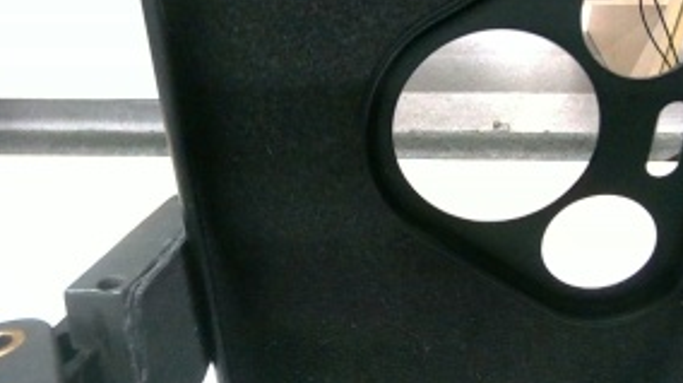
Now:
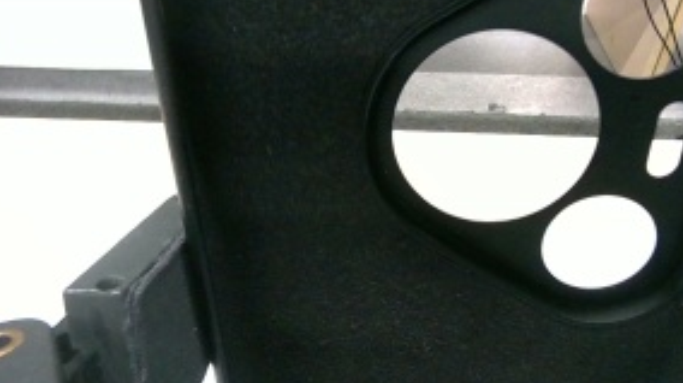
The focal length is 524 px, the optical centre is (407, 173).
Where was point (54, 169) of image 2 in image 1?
[72, 204]
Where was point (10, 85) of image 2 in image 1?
[27, 116]
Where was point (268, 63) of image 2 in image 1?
moved
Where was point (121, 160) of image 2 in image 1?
[134, 193]
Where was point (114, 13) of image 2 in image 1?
[126, 44]
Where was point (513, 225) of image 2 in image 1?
on the gripper
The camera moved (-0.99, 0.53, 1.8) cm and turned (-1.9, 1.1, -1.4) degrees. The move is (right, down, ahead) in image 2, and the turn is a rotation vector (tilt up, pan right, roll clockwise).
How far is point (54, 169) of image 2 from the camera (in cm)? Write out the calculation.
Match in image 1: (72, 204)
Lens distortion: small
Corrected for the turn = (72, 204) rotated by (1.9, -1.1, 1.4) degrees = (58, 178)
Shift in y = 178 − 169 = 9 px, too small to triangulate
Depth ≈ 29.6 cm
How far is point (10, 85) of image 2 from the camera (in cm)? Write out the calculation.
Match in image 1: (27, 116)
Lens distortion: small
Corrected for the turn = (27, 116) rotated by (1.9, -1.1, 1.4) degrees = (11, 88)
Shift in y = 88 − 85 = 3 px, too small to triangulate
Depth ≈ 142.9 cm
